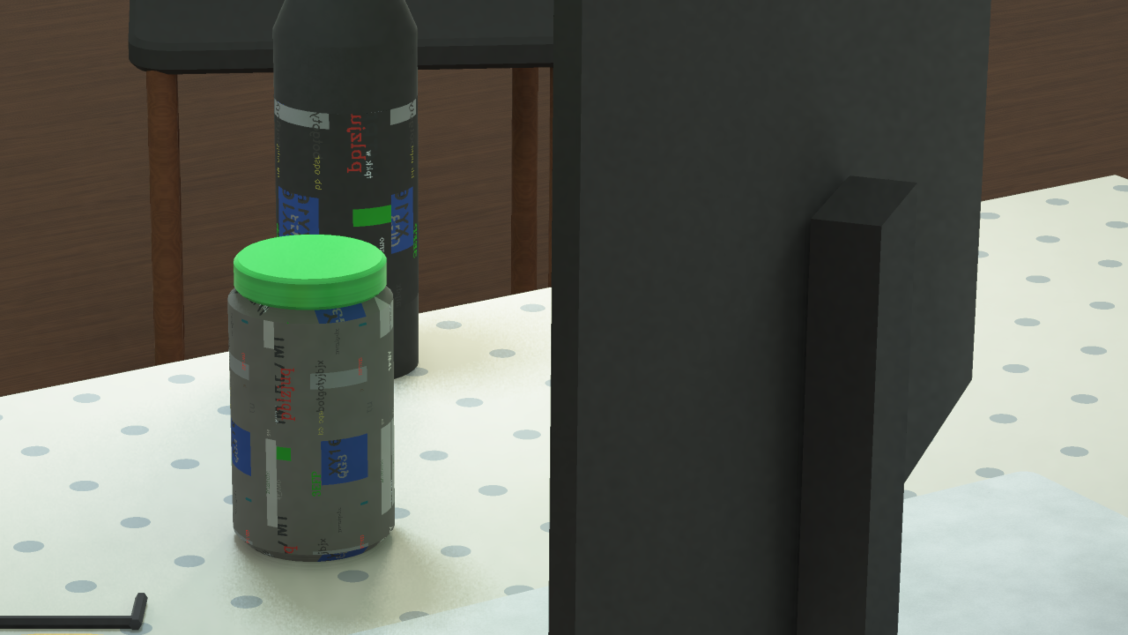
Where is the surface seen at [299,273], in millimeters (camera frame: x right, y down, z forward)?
(-121, -20, 1596)

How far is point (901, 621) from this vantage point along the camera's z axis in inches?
61.80

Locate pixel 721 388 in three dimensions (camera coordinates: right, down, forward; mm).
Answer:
(50, 23, 1117)

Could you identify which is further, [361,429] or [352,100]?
[352,100]

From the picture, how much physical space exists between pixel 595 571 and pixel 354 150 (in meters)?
0.84

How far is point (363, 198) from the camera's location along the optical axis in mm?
1830

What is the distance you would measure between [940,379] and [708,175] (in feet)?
1.36

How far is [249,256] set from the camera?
161.9cm

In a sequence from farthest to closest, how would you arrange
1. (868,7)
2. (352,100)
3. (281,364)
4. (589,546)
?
(352,100) → (281,364) → (868,7) → (589,546)

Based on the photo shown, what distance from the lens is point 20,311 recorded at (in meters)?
3.93

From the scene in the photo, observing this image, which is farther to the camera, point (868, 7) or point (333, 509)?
point (333, 509)

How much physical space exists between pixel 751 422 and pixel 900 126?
0.700ft

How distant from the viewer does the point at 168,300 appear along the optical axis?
332.5cm

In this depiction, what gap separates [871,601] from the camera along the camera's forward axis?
124.8cm

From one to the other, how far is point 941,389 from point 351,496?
0.30 metres

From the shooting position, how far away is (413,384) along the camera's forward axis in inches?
73.44

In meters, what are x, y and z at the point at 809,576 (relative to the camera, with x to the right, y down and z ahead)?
(0.087, 0.092, 1.245)

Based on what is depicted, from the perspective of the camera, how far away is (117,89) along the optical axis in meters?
4.83

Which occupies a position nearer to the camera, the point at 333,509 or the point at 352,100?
the point at 333,509

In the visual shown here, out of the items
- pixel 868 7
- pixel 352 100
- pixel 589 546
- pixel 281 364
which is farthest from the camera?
pixel 352 100

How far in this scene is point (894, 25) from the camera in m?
1.30

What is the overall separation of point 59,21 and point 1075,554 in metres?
3.72

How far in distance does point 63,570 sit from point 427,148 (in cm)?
296.3
